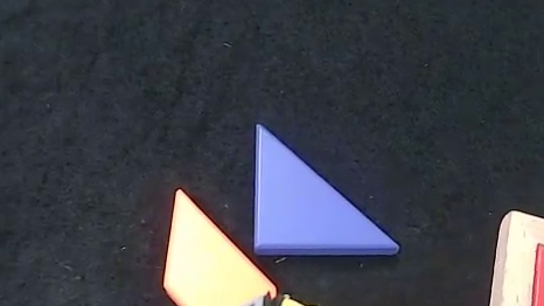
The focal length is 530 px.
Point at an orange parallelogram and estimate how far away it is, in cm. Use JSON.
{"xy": [204, 259], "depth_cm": 17.5}
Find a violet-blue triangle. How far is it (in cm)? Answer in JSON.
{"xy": [306, 203], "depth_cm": 18.7}
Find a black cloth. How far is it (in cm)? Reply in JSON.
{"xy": [56, 70], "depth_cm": 21.0}
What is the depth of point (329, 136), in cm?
20.5
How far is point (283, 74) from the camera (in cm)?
21.5
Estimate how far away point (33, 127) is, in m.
0.199
